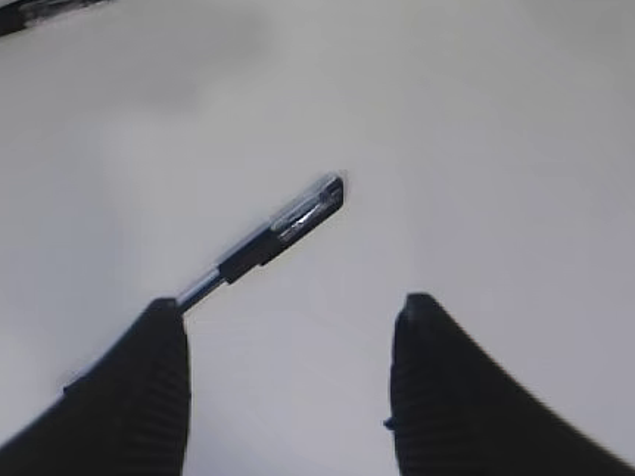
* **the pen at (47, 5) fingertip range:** 9.8 inches.
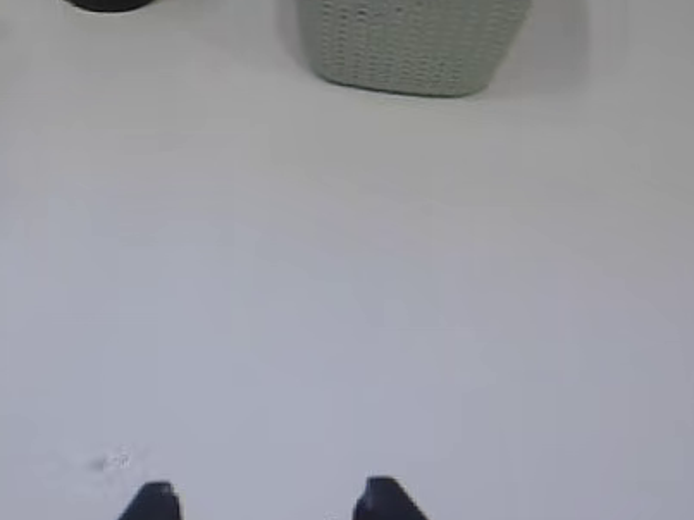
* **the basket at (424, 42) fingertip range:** 17.2 inches.
